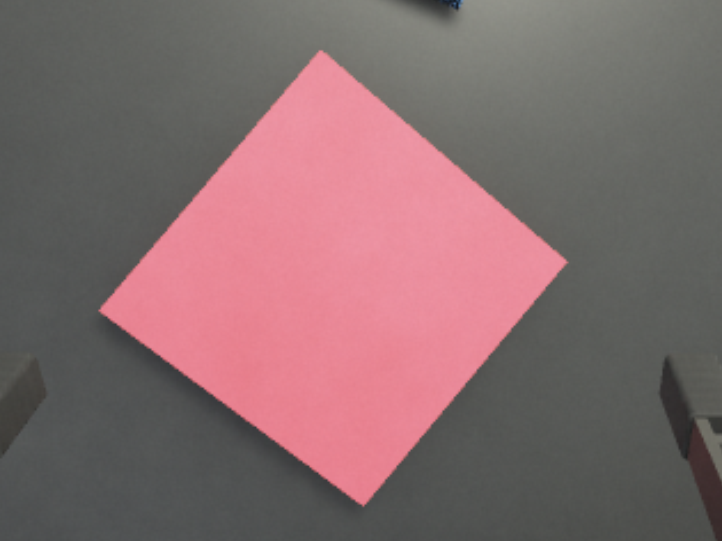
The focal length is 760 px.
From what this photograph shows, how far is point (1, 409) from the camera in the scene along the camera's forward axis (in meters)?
0.131

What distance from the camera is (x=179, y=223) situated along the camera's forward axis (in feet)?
0.689

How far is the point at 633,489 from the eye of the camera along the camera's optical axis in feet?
0.774

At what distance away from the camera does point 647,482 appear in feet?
0.773

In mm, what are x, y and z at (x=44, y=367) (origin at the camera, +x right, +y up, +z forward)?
(-85, -26, 224)

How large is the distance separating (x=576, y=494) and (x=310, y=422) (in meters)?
0.085

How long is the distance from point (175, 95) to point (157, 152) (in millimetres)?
16

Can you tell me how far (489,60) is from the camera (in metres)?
0.212

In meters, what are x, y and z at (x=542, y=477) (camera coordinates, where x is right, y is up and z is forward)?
(0.055, -0.063, 0.234)

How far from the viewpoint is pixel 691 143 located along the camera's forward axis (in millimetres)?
218

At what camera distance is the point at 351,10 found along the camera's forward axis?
209 millimetres

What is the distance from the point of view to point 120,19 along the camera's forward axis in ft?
0.682

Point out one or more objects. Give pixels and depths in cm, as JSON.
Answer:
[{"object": "tile", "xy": [335, 280], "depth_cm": 21.4}]
